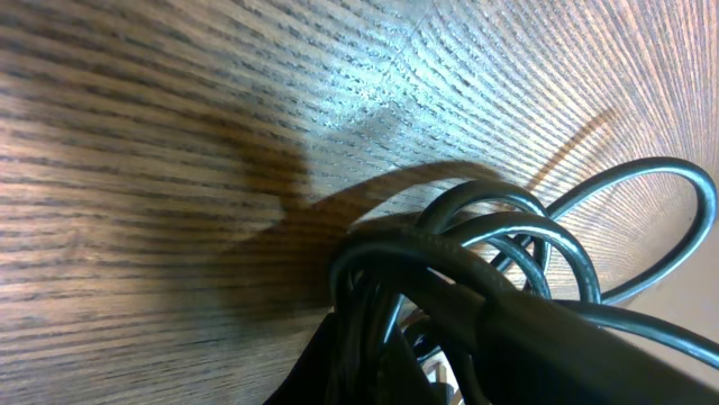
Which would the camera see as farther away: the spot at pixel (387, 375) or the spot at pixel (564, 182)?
The spot at pixel (564, 182)

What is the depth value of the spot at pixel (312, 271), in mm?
~87 millimetres

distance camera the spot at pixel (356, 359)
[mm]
~76 millimetres

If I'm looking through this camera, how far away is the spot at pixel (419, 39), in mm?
~64 millimetres

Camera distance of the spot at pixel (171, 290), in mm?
~67 millimetres

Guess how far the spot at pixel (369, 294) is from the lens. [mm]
~82 millimetres

